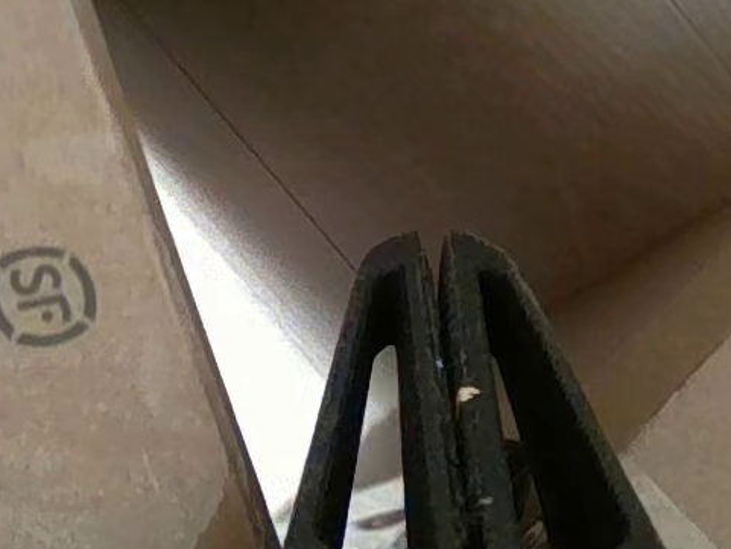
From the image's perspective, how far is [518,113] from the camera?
0.243 m

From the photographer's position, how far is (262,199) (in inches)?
15.86

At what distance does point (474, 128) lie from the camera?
0.261 metres

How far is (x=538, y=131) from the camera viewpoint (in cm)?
24.2

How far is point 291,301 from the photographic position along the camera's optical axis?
46.0 cm

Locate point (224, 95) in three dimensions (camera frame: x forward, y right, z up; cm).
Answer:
(36.5, -5.3, 6.7)

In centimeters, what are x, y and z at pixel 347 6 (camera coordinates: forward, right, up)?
(26.8, -0.5, 7.3)

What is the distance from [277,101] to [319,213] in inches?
2.05

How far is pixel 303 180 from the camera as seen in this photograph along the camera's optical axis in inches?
14.32

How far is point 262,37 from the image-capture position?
12.35 inches

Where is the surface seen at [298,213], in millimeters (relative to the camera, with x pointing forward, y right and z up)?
(385, -26, 24)

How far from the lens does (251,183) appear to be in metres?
0.401

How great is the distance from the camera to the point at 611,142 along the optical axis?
22.4 centimetres
